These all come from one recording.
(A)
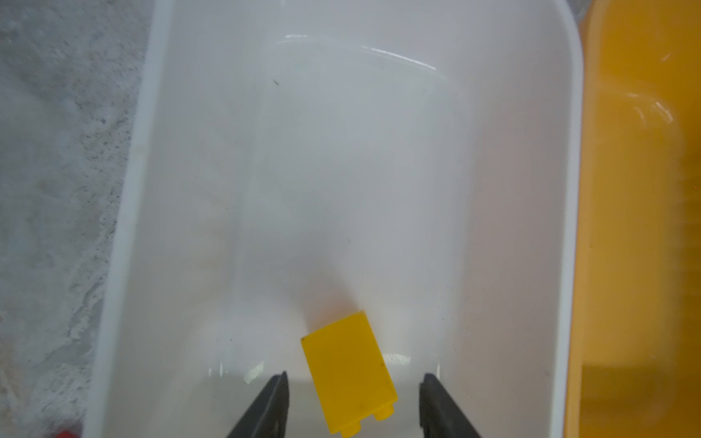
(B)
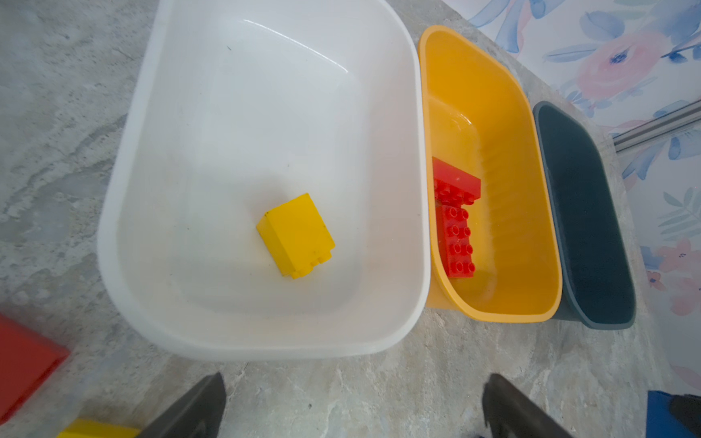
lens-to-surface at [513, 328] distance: 296 millimetres.
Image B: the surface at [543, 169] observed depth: 280 millimetres.
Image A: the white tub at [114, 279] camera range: 82 millimetres.
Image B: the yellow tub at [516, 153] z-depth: 303 millimetres.
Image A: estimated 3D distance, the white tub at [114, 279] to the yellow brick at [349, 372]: 94 millimetres.
